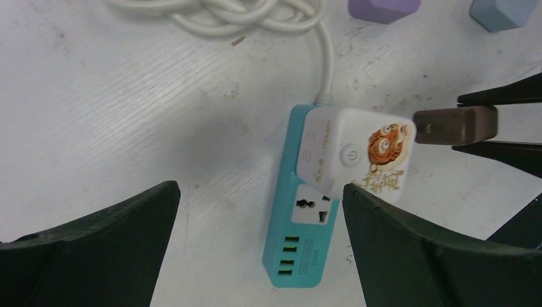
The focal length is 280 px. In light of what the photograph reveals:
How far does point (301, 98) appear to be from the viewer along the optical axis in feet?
0.798

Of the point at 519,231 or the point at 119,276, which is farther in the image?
the point at 519,231

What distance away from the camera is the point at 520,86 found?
0.175m

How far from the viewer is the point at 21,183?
203mm

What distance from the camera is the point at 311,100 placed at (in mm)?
246

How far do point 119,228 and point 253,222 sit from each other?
0.170m

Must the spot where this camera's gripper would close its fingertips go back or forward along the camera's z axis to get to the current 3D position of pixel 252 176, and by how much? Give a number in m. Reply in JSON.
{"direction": "forward", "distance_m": 0.096}

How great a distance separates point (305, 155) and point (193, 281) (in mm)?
159

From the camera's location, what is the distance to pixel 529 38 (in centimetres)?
29.2

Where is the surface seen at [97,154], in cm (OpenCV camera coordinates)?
(-13.3, -0.2, 21.2)

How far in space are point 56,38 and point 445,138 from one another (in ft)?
0.933

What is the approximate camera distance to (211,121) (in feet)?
0.748

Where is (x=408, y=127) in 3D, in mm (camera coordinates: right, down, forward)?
(85, -18, 168)

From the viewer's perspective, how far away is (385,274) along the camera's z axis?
3.73 inches

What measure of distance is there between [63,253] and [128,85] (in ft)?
0.555

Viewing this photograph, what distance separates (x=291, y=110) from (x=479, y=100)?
0.465ft

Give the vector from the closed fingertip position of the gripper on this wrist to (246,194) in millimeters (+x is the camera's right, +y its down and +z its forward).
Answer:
(-16, 17, 98)

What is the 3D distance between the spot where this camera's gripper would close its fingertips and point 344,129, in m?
0.060

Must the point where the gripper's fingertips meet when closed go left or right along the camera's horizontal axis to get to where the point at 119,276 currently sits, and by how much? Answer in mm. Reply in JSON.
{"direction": "left", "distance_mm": 46}

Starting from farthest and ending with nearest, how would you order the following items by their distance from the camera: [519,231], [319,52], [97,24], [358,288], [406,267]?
[519,231] → [358,288] → [319,52] → [97,24] → [406,267]

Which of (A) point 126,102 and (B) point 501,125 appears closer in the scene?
(A) point 126,102

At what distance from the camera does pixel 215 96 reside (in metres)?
0.225

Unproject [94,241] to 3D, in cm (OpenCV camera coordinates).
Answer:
(-5.1, 2.4, 7.9)

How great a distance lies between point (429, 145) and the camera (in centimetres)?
28.7

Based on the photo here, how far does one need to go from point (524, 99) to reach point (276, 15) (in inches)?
7.18

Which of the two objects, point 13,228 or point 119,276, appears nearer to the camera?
point 119,276

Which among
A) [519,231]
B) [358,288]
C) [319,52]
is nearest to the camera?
[319,52]
